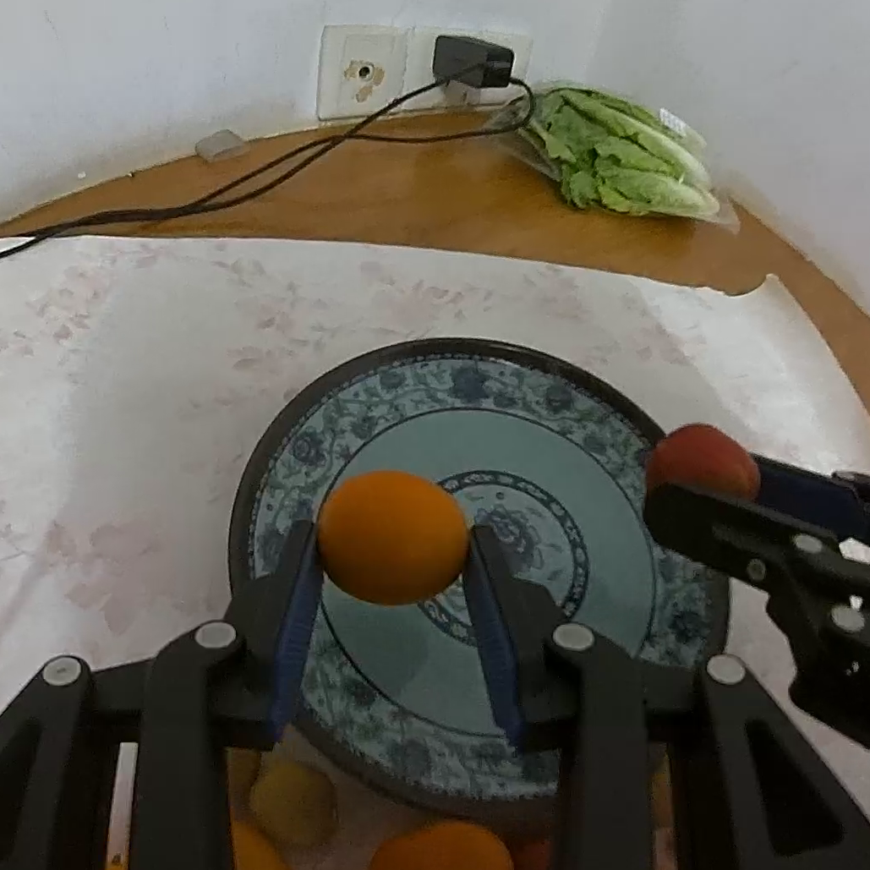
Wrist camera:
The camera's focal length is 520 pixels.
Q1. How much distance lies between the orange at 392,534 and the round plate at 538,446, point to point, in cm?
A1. approximately 11.2 cm

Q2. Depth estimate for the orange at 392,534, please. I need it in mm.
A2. approximately 106 mm

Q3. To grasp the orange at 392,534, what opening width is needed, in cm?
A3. approximately 3.3 cm

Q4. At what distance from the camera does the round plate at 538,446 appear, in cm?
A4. approximately 20.1 cm

